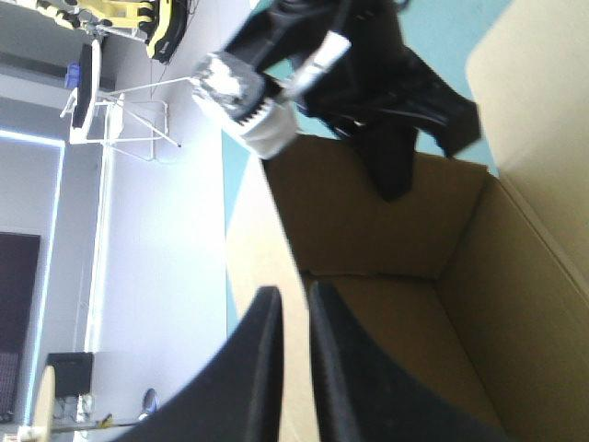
If I'm looking through this camera, how far away is the point at column 530, row 121 (cm)?
=> That's 32.9 cm.
Along the viewing direction, how far away is the point at column 61, row 245 (cm)?
=> 381.0 cm or so.
What's the depth to the point at column 525, row 50 (cm)?
=> Its depth is about 33.9 cm.
Say which is more distant from the camera: the point at column 487, row 72 or the point at column 64, row 206.
=> Looks like the point at column 64, row 206.
Tell me if the point at column 543, row 83 is beyond 72 cm from the camera.
=> no
